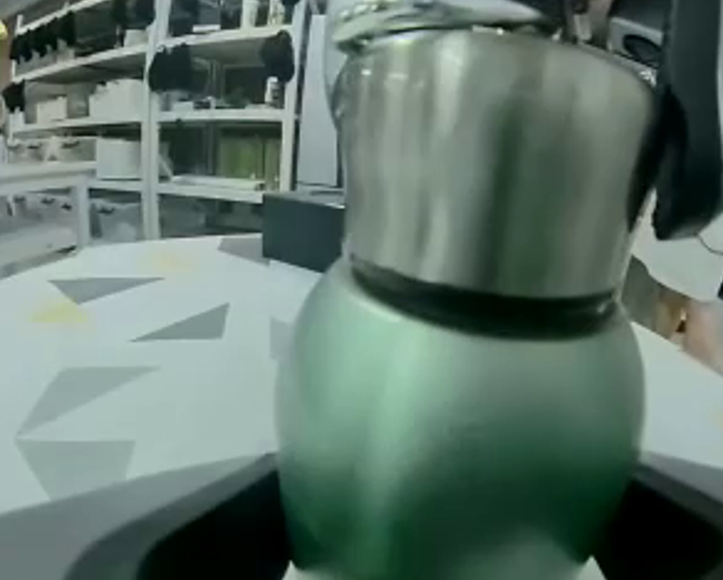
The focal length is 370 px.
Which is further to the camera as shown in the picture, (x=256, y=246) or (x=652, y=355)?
(x=256, y=246)

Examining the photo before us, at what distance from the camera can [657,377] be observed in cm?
20.7

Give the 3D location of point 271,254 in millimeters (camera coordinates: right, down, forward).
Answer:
(-98, -38, 406)

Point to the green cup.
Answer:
(446,494)

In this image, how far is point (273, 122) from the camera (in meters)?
2.021

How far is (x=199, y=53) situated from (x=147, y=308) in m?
2.357

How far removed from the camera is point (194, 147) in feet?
7.669

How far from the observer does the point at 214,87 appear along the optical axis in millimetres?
2412

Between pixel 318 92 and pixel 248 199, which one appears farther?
pixel 248 199

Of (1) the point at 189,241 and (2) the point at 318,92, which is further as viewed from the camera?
(2) the point at 318,92

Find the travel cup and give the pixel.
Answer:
[454,392]

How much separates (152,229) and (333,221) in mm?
2274

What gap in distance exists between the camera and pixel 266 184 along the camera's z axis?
2.077 m

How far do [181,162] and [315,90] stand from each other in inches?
46.36

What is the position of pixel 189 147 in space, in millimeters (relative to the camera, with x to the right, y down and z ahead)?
(-1156, -917, 2331)

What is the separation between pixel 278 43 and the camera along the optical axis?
1580mm

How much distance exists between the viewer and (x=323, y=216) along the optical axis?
1.165ft

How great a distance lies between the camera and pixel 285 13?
1594 mm

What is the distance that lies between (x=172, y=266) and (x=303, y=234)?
0.135 metres
